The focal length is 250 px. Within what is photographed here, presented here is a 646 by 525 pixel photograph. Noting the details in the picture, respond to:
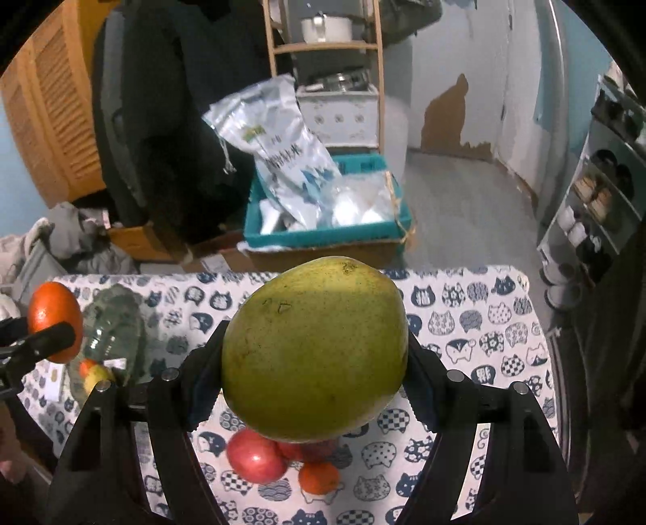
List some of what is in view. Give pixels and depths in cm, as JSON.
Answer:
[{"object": "green fruit", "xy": [315, 347], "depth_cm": 7.5}, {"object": "plate", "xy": [117, 323], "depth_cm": 37.3}]

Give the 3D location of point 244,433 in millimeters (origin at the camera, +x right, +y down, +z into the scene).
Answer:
(-70, 179, 207)

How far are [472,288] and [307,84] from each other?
2.438ft

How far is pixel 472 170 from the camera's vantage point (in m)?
1.277

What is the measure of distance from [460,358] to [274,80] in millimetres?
631

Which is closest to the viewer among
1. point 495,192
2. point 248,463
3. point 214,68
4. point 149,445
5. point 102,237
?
point 248,463

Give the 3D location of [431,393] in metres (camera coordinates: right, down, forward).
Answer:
(0.040, 0.044, 0.067)

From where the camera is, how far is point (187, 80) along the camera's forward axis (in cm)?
40.1

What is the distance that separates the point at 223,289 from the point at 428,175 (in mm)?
1297

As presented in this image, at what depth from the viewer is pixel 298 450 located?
0.627 ft

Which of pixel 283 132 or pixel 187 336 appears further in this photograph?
pixel 283 132

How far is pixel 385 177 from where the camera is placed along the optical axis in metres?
0.436

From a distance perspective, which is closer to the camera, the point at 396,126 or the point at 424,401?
the point at 424,401

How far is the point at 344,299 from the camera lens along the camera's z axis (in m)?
0.083

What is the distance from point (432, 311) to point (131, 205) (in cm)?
80.0

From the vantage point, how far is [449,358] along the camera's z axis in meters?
0.290

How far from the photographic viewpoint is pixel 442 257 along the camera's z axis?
0.877m

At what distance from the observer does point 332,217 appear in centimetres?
52.3
